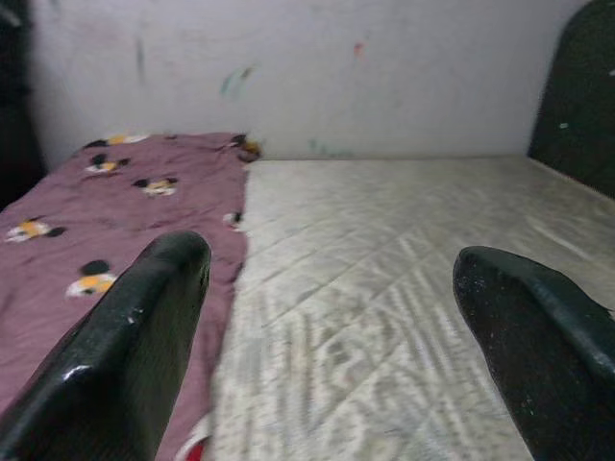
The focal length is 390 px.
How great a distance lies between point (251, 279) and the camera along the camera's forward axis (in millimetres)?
764

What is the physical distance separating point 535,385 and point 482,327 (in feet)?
0.06

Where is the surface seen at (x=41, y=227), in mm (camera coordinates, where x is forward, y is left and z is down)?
(894, 614, -4)

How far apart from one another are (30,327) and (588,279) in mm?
1019

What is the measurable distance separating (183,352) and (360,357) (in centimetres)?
54.1

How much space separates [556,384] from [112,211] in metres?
1.03

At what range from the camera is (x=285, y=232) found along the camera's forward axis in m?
0.93

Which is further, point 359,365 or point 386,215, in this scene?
point 386,215

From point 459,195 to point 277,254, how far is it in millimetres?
613

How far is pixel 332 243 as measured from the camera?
0.89 metres

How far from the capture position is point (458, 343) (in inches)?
24.31

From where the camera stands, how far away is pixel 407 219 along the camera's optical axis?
99.8cm

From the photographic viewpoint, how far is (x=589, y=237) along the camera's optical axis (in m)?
0.94

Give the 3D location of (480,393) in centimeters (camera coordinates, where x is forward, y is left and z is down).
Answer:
(53.4, -23.7, 22.6)

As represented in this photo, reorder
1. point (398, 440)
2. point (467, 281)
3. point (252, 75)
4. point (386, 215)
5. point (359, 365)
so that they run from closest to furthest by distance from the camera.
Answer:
point (467, 281) < point (398, 440) < point (359, 365) < point (386, 215) < point (252, 75)

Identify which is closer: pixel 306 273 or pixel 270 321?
pixel 270 321

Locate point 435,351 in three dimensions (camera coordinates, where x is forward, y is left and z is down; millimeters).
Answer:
(600, -195, 190)

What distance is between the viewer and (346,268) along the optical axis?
800mm

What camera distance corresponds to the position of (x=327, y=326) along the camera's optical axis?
650mm

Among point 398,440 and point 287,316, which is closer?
point 398,440

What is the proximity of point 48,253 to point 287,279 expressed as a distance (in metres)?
0.50

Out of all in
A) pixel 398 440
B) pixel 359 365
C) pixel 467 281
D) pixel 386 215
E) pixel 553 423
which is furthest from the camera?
pixel 386 215

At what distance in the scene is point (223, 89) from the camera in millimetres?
1303
